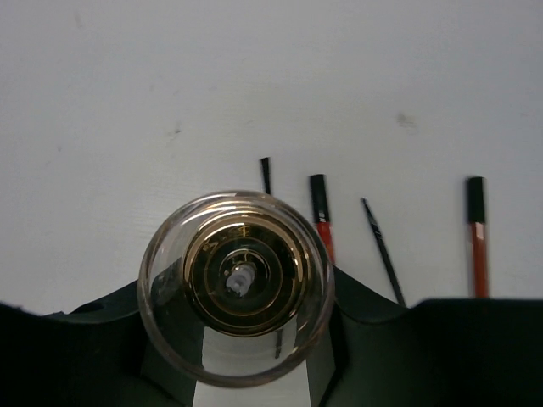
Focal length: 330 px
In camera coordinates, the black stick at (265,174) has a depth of 0.28 metres.
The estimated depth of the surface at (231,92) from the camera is 0.29 metres.
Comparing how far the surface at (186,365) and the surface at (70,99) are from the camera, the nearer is the surface at (186,365).
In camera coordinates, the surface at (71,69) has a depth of 0.28 metres.
